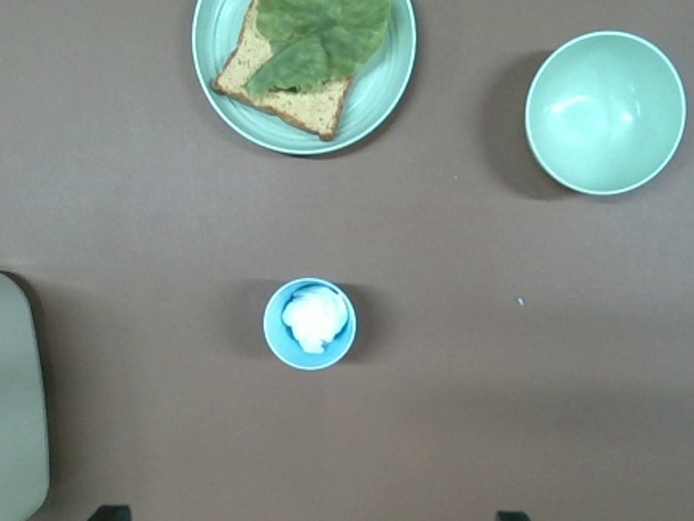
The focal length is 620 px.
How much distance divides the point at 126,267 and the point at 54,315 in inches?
3.41

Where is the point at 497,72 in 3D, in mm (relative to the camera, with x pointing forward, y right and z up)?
(587, 141, 174)

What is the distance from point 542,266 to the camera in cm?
59.0

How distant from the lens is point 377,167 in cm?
59.2

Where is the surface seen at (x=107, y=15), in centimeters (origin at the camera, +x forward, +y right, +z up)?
(59.4, -22.4, 22.8)

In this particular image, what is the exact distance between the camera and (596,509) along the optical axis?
23.35 inches

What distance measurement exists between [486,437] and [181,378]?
1.007ft

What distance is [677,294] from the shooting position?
1.924 feet

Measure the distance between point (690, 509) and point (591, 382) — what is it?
0.167 m

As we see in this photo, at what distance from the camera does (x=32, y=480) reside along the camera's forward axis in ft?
1.840

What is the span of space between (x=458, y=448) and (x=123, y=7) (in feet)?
1.735

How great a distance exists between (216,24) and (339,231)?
0.219 m

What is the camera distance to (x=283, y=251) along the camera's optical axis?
0.597m

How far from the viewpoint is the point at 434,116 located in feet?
1.934

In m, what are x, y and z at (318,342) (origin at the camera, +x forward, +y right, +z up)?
(0.572, -0.027, -0.077)

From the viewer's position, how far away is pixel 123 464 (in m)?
0.605

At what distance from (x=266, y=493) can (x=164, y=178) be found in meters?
0.325

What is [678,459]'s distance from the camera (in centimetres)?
59.0
